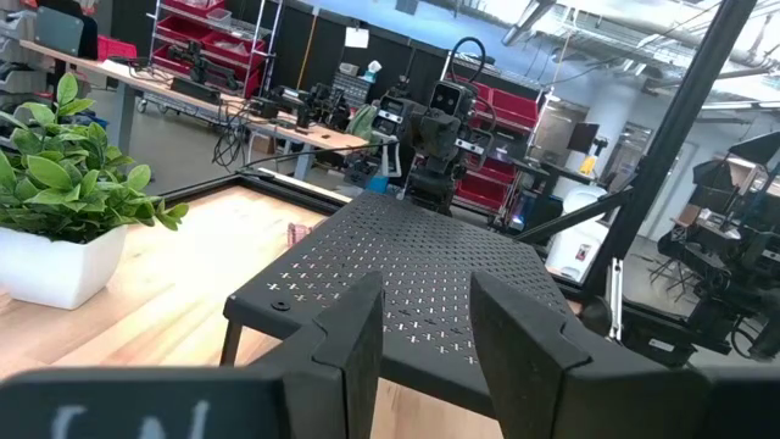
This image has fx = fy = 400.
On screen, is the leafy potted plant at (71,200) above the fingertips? Yes.
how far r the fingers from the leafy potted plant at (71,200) 30.1 centimeters.
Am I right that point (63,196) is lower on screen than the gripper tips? No.
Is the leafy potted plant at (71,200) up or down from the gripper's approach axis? Down.
